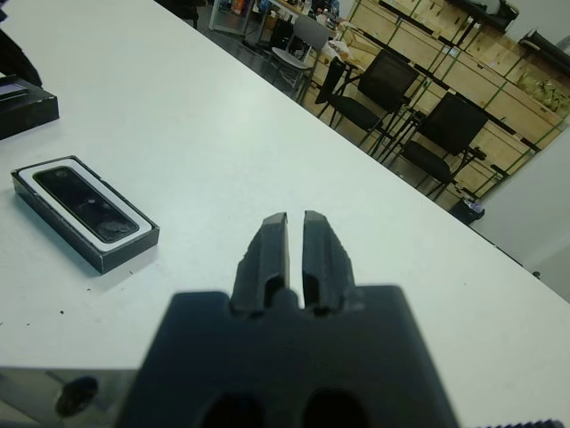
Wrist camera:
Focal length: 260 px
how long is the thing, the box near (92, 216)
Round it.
11 cm
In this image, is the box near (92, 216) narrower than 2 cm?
no
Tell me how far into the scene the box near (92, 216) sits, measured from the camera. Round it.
20 cm
